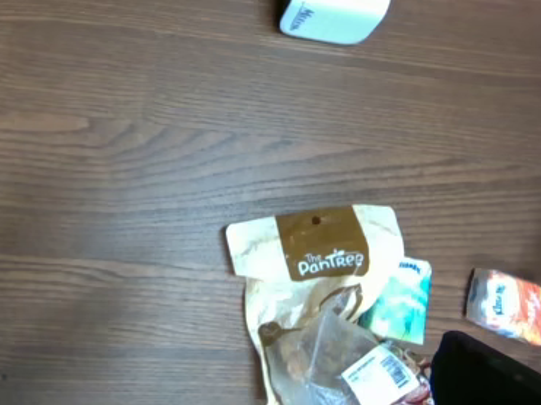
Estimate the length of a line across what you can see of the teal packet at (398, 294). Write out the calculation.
Actual size ≈ 7.2 cm
Edge pixels: (390, 337), (405, 258)
Size in pixels = √((405 - 390)² + (337 - 258)²) = 80 px
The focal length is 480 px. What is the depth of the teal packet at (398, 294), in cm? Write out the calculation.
Distance from the camera = focal length · actual size / size in pixels = 480 · 7.2 / 80 = 43.2 cm
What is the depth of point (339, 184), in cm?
45.4
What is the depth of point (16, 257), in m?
0.392
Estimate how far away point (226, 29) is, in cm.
45.7
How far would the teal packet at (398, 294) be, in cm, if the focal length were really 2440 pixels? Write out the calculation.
Distance from the camera = focal length · actual size / size in pixels = 2440 · 7.2 / 80 = 219.6 cm
